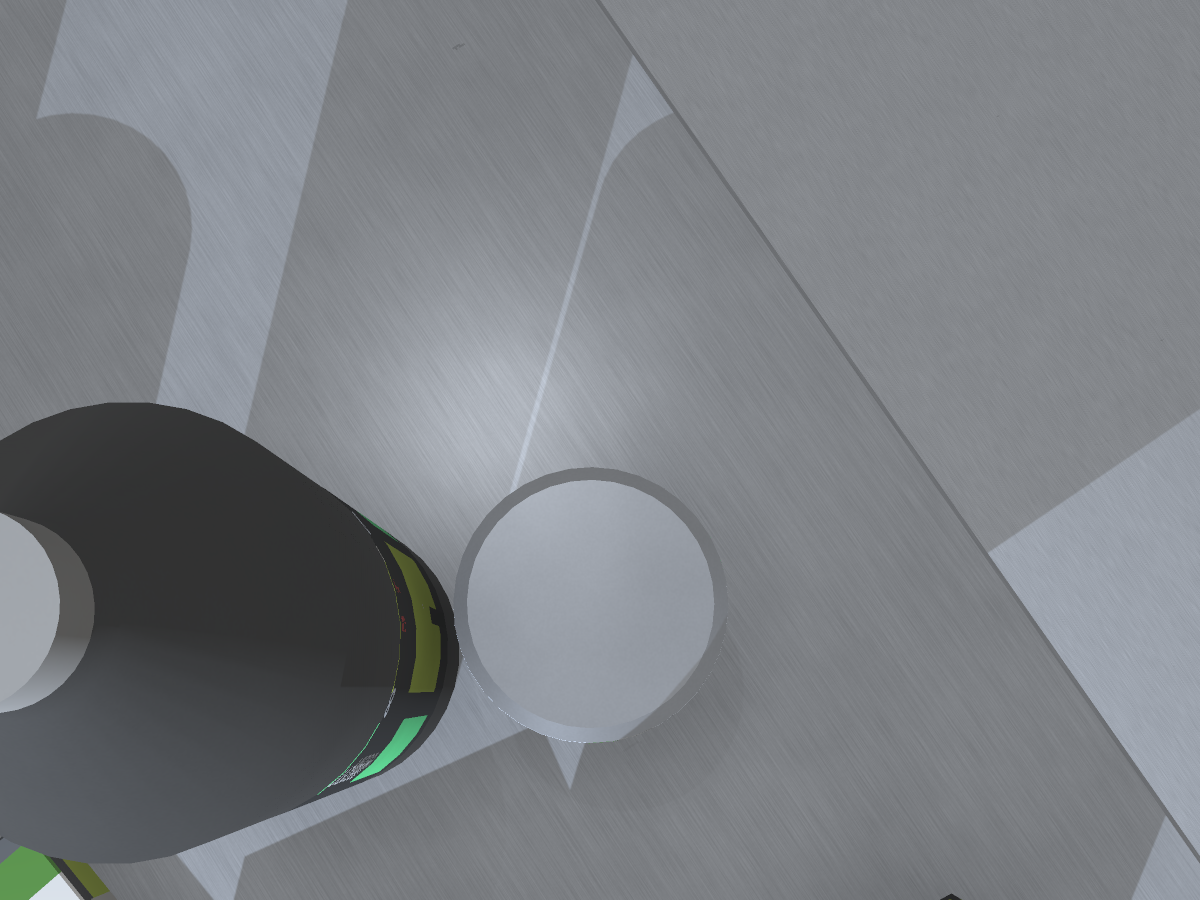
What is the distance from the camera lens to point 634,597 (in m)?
0.433

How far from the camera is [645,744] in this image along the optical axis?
0.535 meters

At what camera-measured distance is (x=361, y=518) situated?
407mm

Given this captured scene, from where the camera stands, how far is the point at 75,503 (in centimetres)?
26.8

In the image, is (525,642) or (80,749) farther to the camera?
(525,642)

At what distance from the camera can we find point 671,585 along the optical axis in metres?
0.433

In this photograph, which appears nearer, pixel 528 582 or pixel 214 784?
pixel 214 784

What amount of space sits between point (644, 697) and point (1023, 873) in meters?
0.177

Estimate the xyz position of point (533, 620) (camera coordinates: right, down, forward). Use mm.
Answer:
(-18, 45, 432)

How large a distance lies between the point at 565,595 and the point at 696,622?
0.036 meters

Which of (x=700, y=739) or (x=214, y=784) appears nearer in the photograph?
(x=214, y=784)

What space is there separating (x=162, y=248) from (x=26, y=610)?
1.141 ft

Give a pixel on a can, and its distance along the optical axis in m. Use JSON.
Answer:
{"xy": [590, 605], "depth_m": 0.432}

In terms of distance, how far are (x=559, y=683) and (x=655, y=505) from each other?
0.054 m

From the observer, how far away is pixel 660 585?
43.3 centimetres

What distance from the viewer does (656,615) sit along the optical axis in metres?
0.432

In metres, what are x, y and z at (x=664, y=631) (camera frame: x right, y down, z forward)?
(0.017, 0.048, 0.431)

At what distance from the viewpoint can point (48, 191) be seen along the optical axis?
1.849 feet
